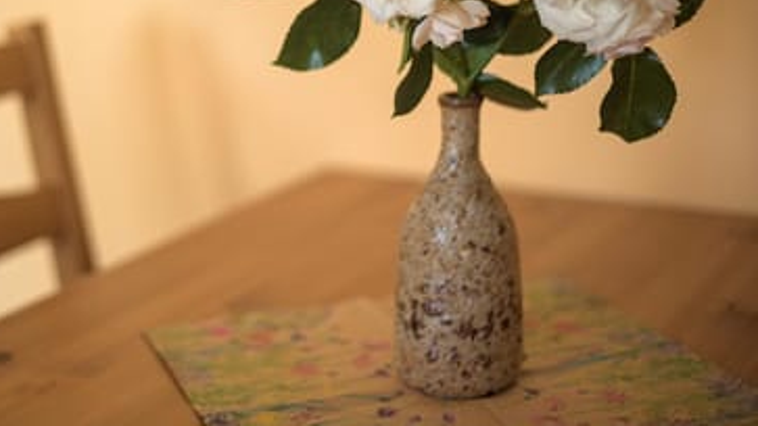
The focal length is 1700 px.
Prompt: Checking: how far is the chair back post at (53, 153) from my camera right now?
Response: 1.83m

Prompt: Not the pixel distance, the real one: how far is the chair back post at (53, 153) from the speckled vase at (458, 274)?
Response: 0.67m

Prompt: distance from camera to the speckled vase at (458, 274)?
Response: 1.28m

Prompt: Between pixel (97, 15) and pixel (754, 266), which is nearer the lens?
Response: pixel (754, 266)

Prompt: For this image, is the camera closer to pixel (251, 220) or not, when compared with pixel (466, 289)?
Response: no

